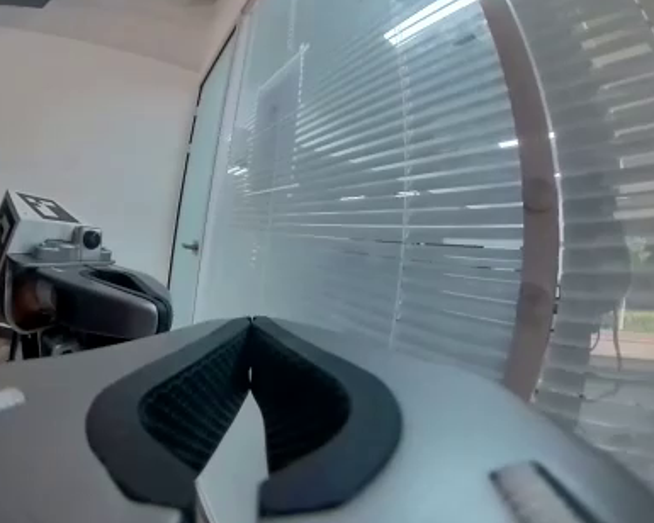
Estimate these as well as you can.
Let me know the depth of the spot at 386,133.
~37 centimeters
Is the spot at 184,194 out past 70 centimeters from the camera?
Yes
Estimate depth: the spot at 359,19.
~38 centimeters
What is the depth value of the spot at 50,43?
~72 centimeters
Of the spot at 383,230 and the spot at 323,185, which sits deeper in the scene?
The spot at 323,185
